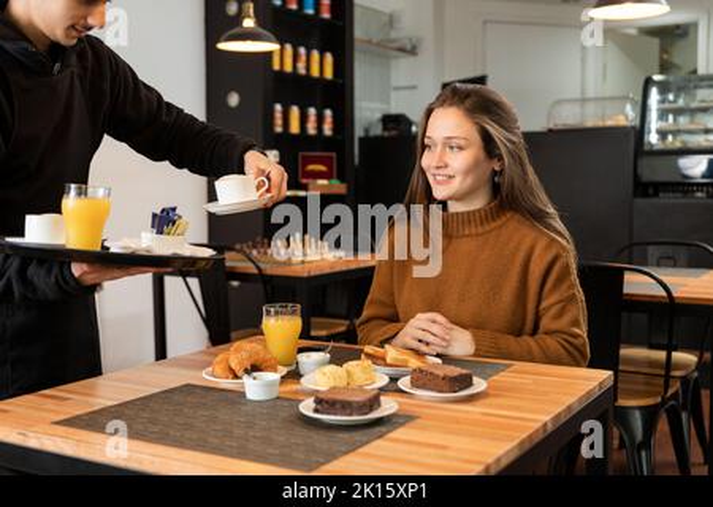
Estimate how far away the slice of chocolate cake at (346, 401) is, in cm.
132.2
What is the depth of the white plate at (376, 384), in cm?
155.4
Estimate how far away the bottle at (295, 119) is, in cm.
614.8
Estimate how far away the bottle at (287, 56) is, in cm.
600.0
